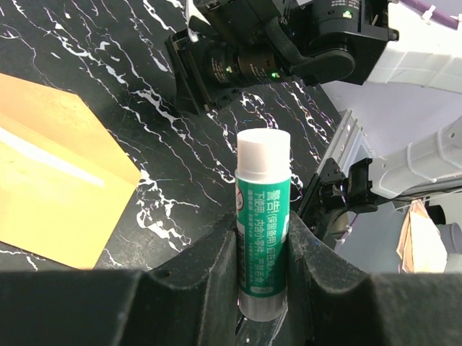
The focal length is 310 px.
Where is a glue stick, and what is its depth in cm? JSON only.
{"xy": [263, 143], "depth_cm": 9.7}
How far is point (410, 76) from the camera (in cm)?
30.1
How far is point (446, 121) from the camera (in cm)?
74.1
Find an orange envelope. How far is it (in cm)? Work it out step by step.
Pixel: (53, 174)
Edges: (8, 244), (64, 91)
Span in the image = sqrt((64 - 8)^2 + (244 - 91)^2) = 163 px
Actual span ≈ 17.2 cm
Distance from the camera = focal length * actual span / span in the image = 310 * 17.2 / 163 = 32.7 cm
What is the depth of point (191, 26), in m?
0.347
